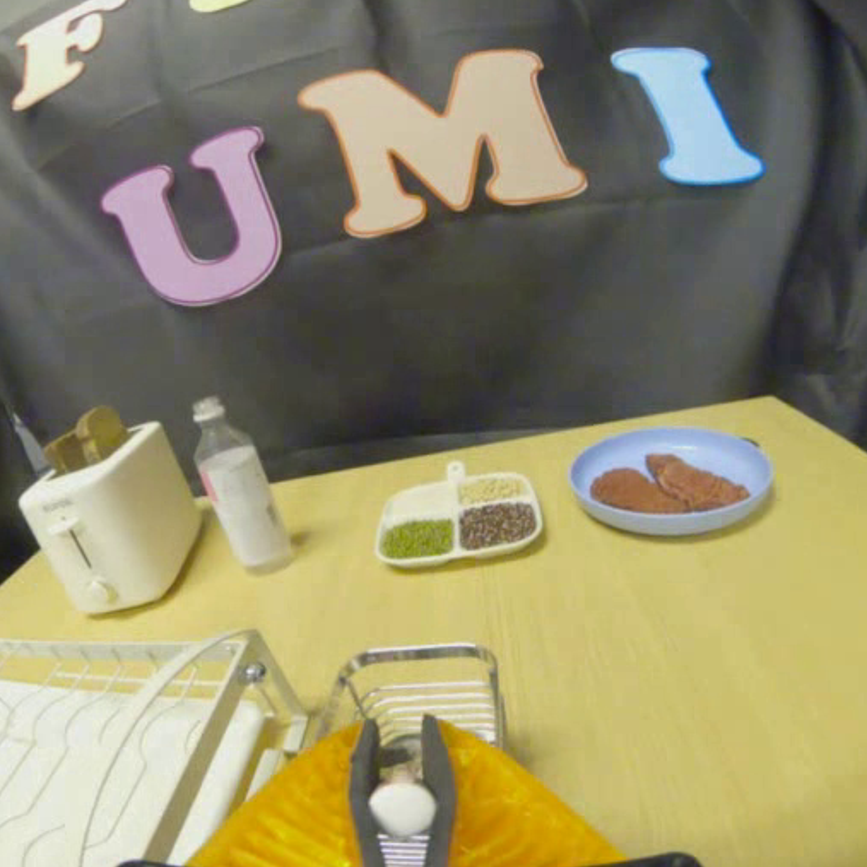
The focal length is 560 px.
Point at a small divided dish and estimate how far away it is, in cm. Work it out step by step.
Location: (465, 519)
Endpoints: (377, 524), (538, 498)
Span in pixels = √((538 - 377)² + (524 - 498)²) = 163 px
True span ≈ 16.6 cm
Distance = focal length · true span / span in pixels = 560 · 16.6 / 163 = 57.0 cm
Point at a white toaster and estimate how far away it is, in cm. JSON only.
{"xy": [115, 519], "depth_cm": 52.3}
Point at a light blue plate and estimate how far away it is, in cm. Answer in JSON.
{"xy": [715, 450], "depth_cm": 54.3}
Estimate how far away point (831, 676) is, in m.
0.275
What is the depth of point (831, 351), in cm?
66.3
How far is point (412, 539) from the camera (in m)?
0.536
